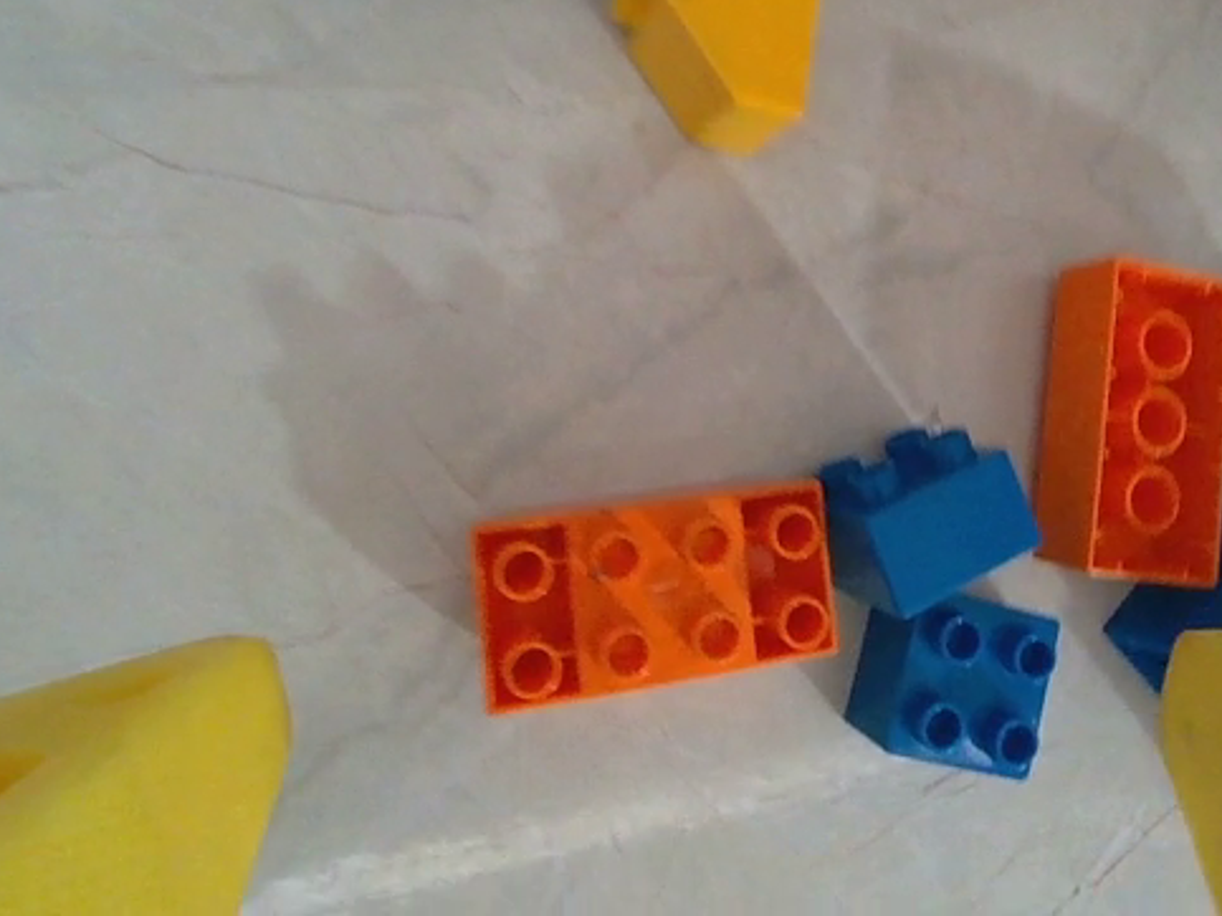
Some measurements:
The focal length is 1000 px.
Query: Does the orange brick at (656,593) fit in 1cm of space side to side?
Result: no
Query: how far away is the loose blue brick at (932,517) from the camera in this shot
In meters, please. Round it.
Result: 0.18m
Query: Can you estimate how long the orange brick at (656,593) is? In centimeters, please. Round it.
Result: 6cm
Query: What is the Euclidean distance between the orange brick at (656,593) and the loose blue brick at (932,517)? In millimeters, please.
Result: 50mm
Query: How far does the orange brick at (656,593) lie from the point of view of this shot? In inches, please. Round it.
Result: 7in
